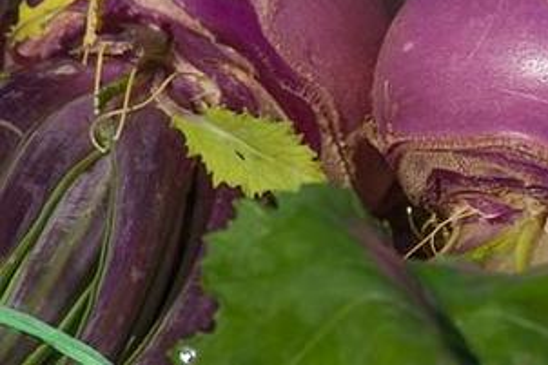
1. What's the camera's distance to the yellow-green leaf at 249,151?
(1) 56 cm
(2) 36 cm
(1) 56 cm
